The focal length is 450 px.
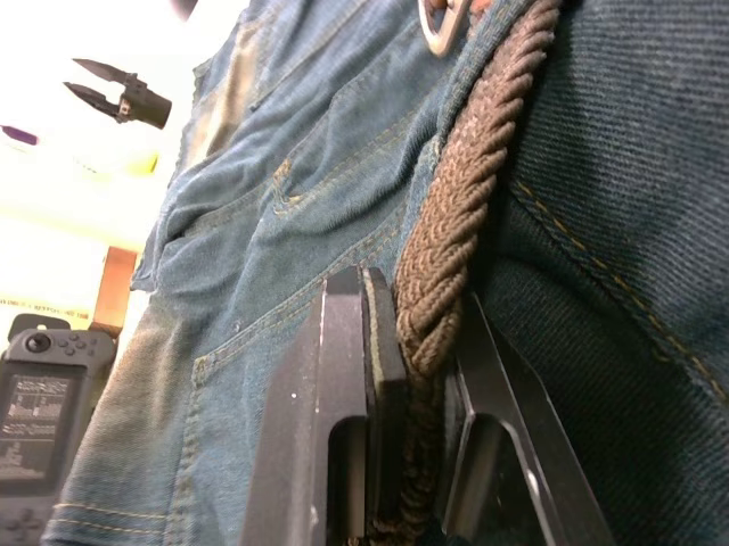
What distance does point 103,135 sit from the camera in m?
0.699

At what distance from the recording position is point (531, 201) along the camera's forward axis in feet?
0.280

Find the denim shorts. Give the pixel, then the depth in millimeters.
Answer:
(284, 170), 242 millimeters

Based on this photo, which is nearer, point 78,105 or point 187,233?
point 187,233

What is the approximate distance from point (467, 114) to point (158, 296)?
0.880ft

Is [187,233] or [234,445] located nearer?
[234,445]

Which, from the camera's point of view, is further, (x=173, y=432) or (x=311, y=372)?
(x=173, y=432)

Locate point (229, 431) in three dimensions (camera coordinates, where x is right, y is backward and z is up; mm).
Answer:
(-62, -207, -75)

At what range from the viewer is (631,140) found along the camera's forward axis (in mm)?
74

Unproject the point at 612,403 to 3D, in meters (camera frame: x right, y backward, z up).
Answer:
(0.048, -0.084, -0.025)

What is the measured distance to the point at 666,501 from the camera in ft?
0.248

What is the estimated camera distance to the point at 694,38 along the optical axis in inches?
2.72

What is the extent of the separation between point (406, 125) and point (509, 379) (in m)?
0.117

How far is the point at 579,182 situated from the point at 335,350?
5.5cm

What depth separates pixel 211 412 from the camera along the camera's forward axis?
0.229 m

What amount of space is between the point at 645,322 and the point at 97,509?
253 millimetres

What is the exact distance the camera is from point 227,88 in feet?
1.260

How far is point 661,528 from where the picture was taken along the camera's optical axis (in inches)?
2.96
